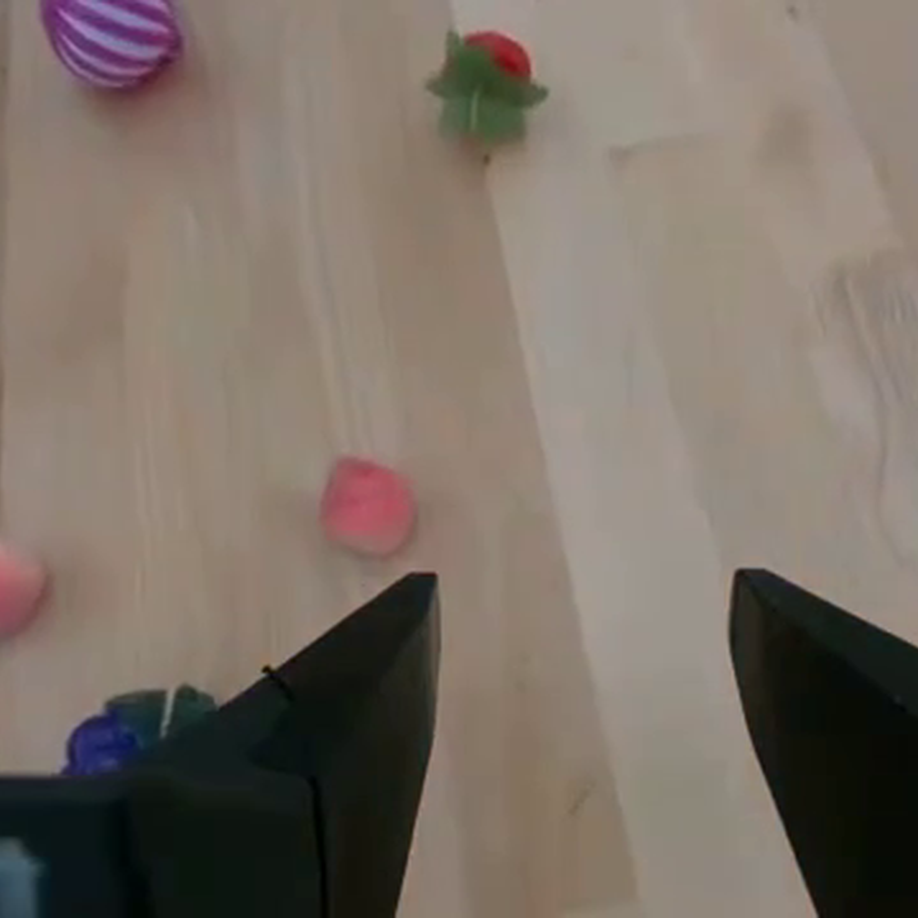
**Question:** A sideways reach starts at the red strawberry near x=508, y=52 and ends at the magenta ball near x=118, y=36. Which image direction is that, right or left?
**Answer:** left

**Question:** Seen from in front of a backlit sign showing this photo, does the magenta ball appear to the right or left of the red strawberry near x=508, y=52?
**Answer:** left

